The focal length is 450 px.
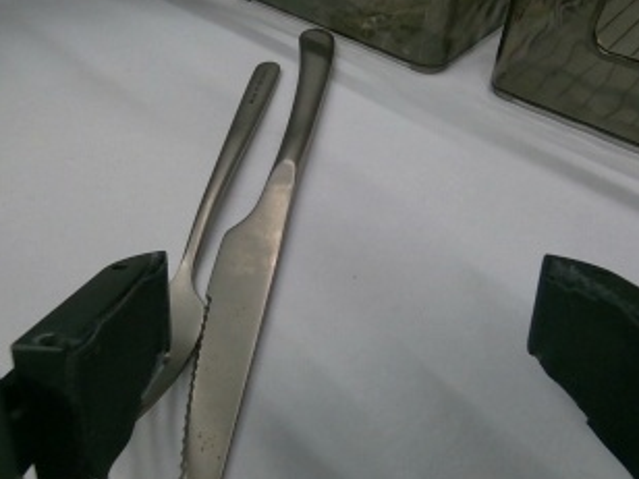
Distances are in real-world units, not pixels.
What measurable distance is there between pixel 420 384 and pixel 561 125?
127mm

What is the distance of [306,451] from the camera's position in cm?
11.1

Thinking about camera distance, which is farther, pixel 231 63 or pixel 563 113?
pixel 231 63

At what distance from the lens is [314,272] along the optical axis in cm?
14.6

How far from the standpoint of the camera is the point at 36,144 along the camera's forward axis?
0.656 feet

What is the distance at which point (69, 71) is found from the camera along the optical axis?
9.39 inches

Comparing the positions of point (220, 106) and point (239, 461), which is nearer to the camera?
point (239, 461)

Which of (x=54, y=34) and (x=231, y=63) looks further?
(x=54, y=34)

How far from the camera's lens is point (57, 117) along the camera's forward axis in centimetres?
21.2

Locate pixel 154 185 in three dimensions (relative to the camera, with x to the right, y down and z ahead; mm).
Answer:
(-65, -21, 176)

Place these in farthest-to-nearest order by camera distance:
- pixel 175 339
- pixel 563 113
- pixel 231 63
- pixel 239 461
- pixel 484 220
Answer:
pixel 231 63, pixel 563 113, pixel 484 220, pixel 175 339, pixel 239 461

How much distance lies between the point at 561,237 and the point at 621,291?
7.9cm

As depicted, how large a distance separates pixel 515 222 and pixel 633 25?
155 mm

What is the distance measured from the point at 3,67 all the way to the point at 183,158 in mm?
152

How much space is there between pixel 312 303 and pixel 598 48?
136 millimetres

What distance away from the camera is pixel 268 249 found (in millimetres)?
153

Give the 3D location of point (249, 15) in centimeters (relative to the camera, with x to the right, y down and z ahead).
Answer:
(-4.1, -13.2, 26.3)

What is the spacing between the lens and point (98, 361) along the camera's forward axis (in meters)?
0.063

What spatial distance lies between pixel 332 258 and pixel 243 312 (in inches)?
1.33

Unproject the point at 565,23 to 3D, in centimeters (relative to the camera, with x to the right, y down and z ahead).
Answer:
(8.8, -7.8, 16.5)

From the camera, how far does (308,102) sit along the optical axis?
20.1 cm

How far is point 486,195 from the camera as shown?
162 mm

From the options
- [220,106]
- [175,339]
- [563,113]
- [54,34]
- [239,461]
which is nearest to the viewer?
[239,461]
